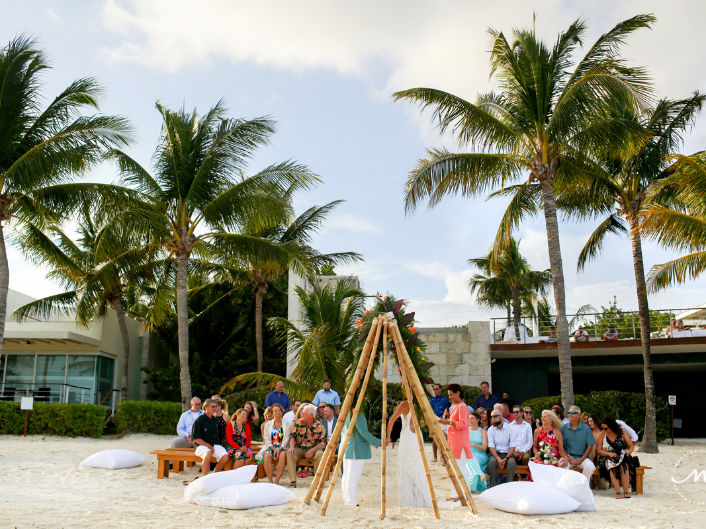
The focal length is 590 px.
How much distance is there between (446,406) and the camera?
10.6 meters

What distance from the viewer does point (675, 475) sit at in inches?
384

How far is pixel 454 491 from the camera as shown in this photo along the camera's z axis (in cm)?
748

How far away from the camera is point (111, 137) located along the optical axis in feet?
39.0

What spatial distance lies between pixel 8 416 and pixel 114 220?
5.55 metres

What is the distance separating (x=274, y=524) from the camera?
5.89m

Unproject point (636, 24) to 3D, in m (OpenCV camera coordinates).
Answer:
(5.30, -4.50, 10.96)

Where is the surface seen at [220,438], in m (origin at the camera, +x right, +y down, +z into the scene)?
(-1.96, 2.59, 8.78)

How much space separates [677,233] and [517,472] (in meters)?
6.72

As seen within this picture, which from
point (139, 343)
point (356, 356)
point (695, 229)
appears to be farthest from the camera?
point (139, 343)

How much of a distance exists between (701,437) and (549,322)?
6.09 meters

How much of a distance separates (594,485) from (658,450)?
656 centimetres

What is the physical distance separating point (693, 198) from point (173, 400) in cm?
1651

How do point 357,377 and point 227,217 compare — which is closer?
point 357,377

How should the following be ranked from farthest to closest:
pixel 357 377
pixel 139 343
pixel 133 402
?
pixel 139 343
pixel 133 402
pixel 357 377

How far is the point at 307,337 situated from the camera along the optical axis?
14306 mm

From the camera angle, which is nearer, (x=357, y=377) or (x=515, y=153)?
(x=357, y=377)

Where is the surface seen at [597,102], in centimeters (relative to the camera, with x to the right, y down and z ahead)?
(471, -311, 1127)

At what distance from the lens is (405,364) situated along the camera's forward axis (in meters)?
6.89

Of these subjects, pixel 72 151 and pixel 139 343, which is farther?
pixel 139 343

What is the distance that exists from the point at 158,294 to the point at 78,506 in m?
9.90

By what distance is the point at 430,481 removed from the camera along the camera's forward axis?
633 centimetres

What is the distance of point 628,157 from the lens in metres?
12.9
